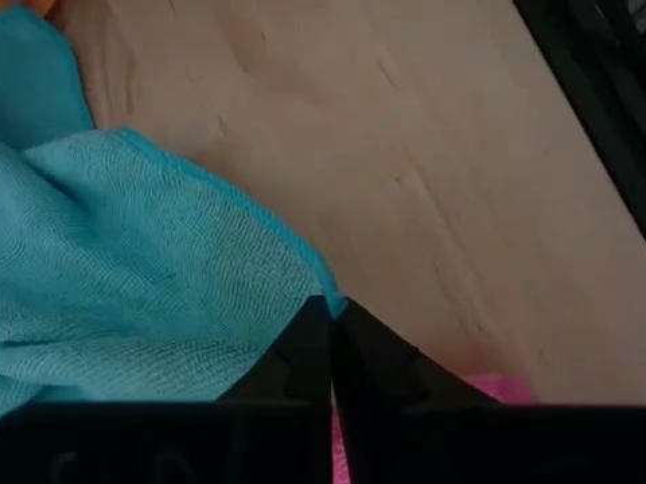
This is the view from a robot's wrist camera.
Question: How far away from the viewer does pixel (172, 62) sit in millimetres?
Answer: approximately 206 mm

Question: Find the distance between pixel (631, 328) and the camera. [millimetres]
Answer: approximately 167 mm

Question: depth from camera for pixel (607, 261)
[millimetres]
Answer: approximately 168 mm

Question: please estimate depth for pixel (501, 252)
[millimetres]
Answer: approximately 176 mm

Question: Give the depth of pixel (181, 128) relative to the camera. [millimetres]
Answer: approximately 207 mm

